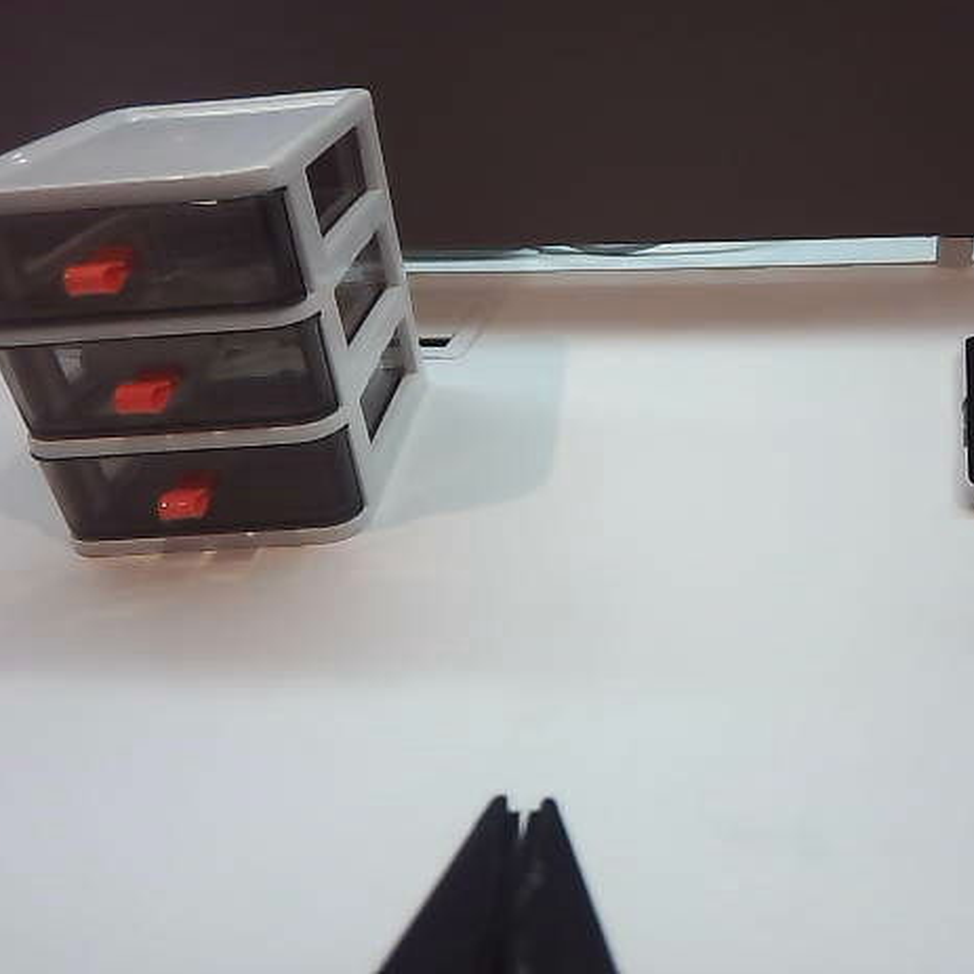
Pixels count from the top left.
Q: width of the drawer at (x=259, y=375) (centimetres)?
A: 4.0 cm.
